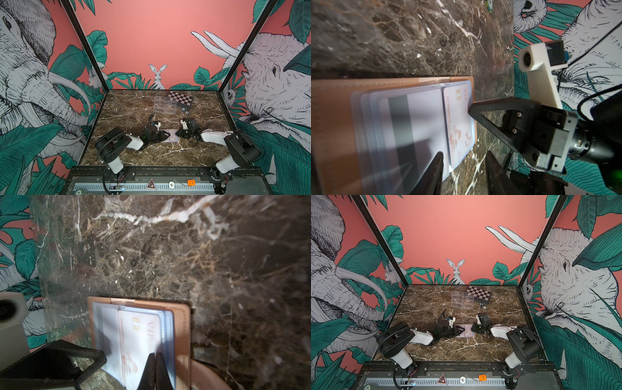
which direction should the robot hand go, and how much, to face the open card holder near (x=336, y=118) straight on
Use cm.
6.7 centimeters to the left and 5.1 centimeters up
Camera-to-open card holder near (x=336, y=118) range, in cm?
5.8 centimeters
